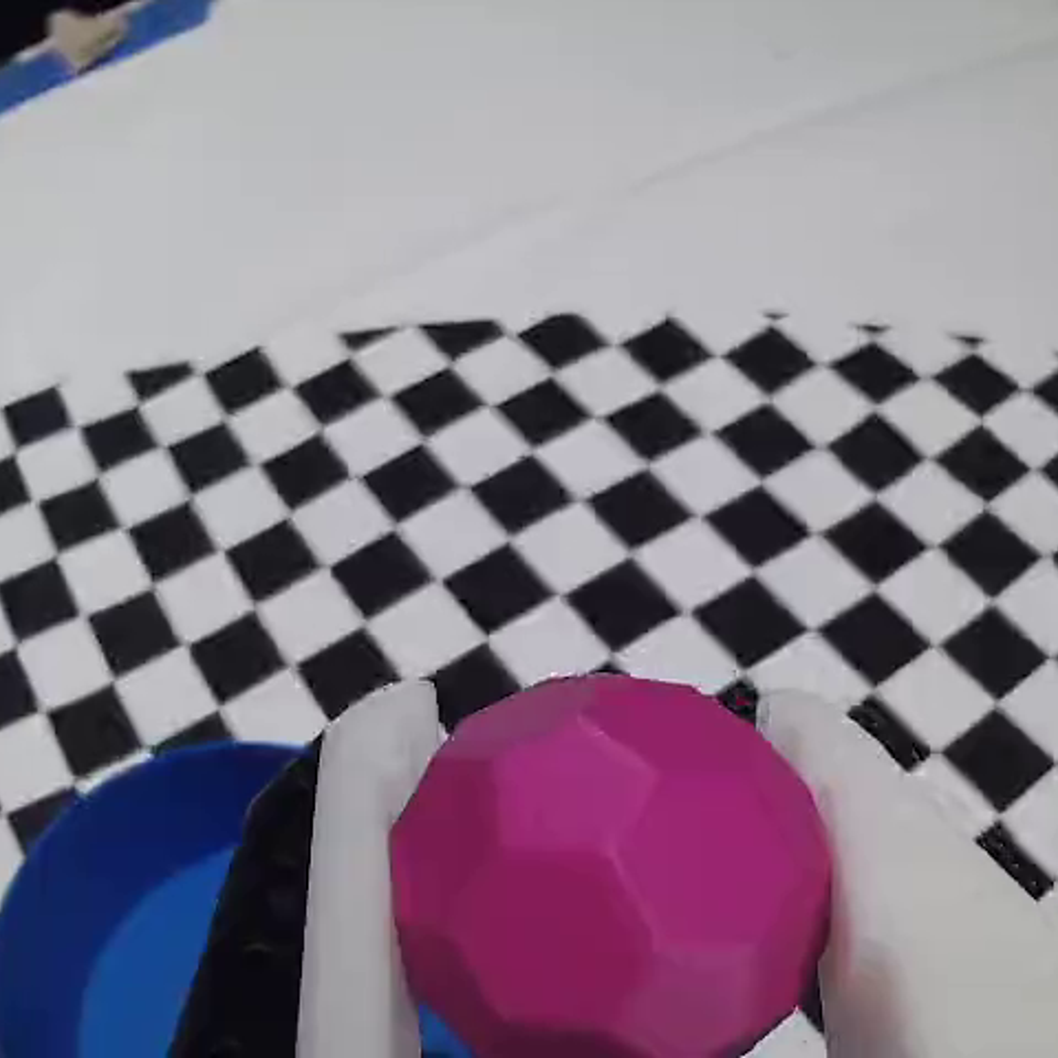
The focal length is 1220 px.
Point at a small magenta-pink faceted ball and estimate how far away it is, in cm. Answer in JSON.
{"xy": [611, 854], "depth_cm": 7.6}
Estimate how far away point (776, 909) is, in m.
0.079
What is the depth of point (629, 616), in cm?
26.9
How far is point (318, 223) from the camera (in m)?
0.359
